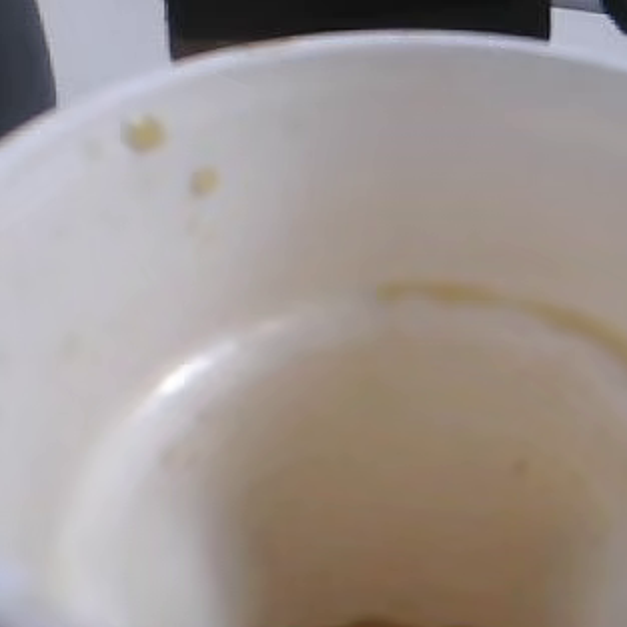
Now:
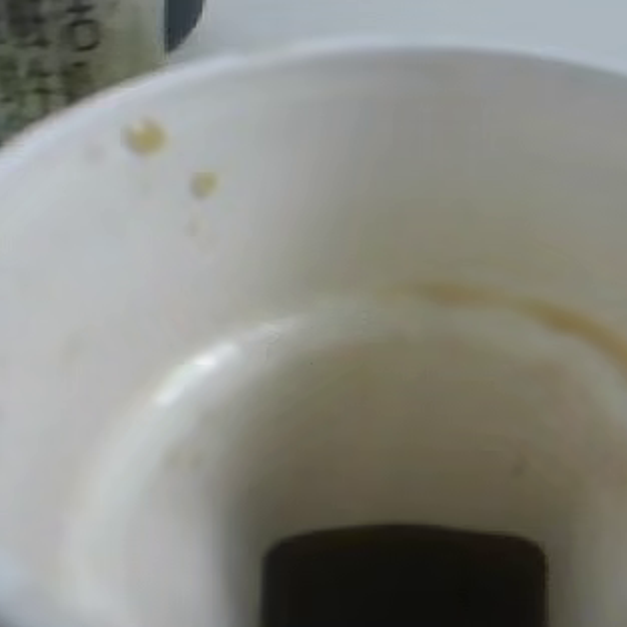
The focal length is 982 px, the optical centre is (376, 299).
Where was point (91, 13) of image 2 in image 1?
out of view
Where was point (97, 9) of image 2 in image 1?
out of view
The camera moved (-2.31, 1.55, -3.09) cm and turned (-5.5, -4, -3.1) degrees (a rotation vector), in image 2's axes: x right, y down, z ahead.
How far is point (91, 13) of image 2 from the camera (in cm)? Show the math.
Same point in image 1: out of view, so can't triangulate
Estimated depth ≈ 25.1 cm
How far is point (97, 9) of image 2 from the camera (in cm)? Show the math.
Same point in image 1: out of view, so can't triangulate
Estimated depth ≈ 25.1 cm
